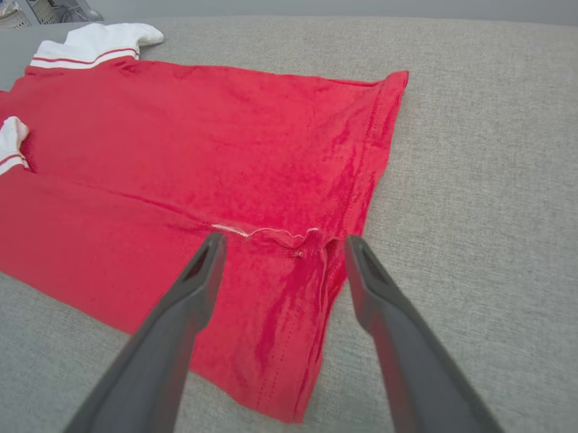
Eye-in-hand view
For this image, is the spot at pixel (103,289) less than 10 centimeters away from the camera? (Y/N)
N.
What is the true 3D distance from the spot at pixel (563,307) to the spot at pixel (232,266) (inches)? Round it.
7
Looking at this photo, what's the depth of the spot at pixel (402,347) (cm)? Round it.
7
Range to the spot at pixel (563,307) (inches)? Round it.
6
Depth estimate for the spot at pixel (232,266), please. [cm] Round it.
19
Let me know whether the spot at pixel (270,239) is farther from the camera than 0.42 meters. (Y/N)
N.
